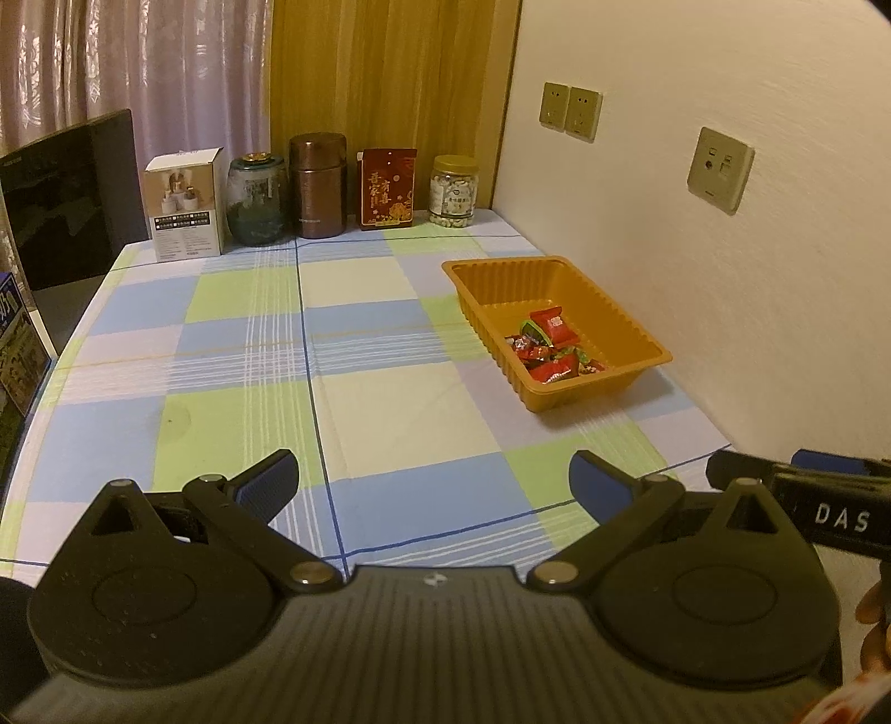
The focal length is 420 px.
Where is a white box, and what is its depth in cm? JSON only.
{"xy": [184, 184], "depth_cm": 57.4}
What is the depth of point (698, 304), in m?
0.46
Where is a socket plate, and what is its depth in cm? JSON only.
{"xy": [722, 159], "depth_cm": 37.0}
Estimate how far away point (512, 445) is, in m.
0.41
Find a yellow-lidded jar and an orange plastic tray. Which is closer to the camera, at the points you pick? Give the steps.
Yellow-lidded jar: pixel (456, 174), depth ≈ 77.6 cm
Orange plastic tray: pixel (499, 292), depth ≈ 61.2 cm
Comparison: 61.2 < 77.6
Closer to the camera: orange plastic tray
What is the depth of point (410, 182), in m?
0.76
